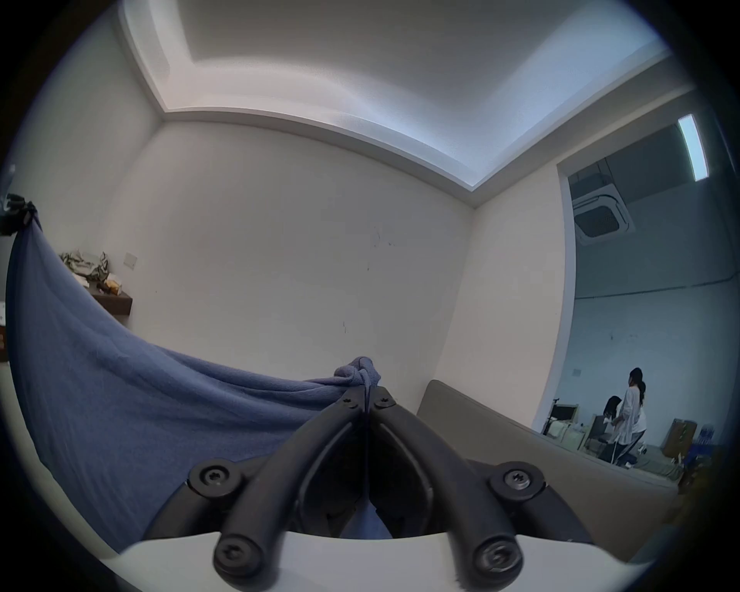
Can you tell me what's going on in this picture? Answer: A black gripper is holding one part of a blue cloth in a pale-walled room, with people visible through an opening on the right.
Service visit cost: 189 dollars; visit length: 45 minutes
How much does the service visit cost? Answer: The service visit costs 189 dollars.
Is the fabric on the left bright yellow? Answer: No, it's blue.
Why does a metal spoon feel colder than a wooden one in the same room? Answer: Metal conducts heat away from your hand faster than wood does.
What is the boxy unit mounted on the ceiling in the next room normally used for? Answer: Cooling or heating the air.
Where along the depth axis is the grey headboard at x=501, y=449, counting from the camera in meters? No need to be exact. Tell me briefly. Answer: I'd say 0.6 m.
